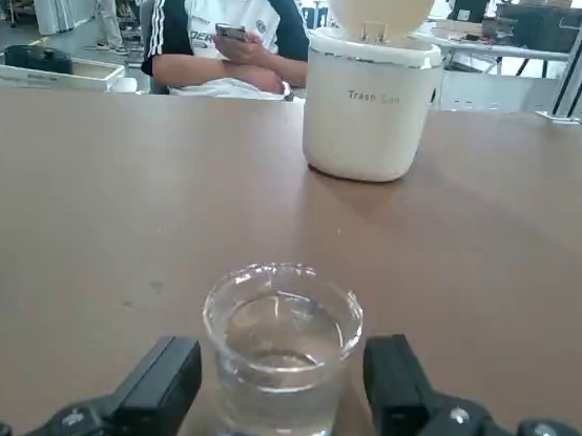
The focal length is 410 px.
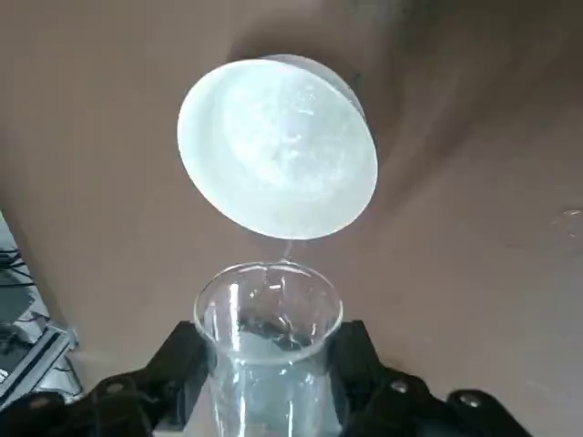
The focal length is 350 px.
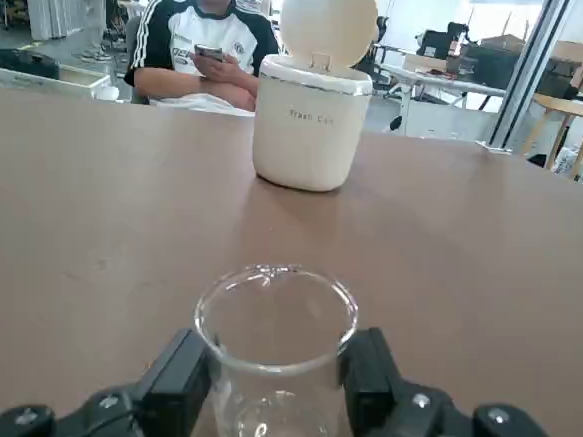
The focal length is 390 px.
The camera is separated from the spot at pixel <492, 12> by 4512 mm.
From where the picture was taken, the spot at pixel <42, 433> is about 89 mm away.
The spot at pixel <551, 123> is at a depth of 2731 mm.
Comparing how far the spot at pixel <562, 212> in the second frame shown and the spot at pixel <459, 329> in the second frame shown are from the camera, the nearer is the spot at pixel <562, 212> in the second frame shown.
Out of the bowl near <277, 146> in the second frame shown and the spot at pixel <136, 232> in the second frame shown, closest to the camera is the bowl near <277, 146> in the second frame shown.
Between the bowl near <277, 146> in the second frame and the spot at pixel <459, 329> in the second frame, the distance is 249 mm.
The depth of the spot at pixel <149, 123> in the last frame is 603 mm.
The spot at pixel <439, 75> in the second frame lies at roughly 188 mm from the camera.
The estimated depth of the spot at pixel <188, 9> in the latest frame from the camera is 1244 mm.
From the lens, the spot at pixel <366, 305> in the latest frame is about 297 mm away.
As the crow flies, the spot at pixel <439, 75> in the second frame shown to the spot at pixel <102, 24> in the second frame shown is 204 mm.
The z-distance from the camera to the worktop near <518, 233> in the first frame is 359 mm.
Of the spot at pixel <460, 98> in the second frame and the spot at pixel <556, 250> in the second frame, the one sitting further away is the spot at pixel <556, 250> in the second frame.
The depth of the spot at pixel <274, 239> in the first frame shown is 321 mm.
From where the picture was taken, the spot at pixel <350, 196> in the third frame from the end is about 398 mm away.
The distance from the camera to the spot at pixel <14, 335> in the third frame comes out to 224 mm.
